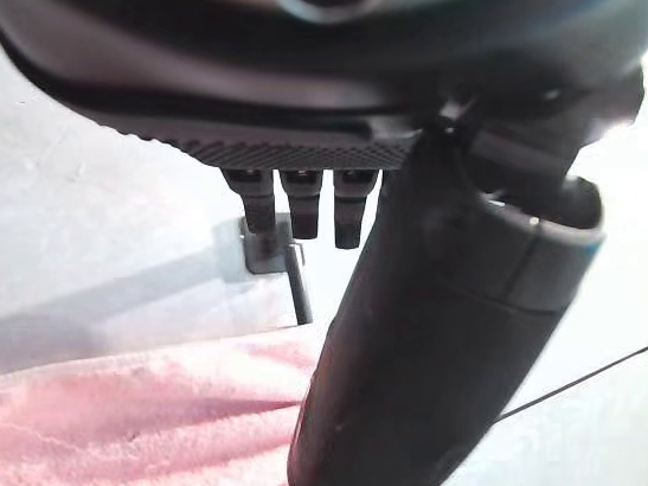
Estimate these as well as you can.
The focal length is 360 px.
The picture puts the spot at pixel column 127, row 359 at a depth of 22 centimeters.
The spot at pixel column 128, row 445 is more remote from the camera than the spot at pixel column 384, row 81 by 17 centimeters.
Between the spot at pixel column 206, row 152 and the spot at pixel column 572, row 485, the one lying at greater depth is the spot at pixel column 572, row 485.
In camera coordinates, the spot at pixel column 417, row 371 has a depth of 6 centimeters.
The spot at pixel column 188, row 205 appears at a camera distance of 33 centimeters.
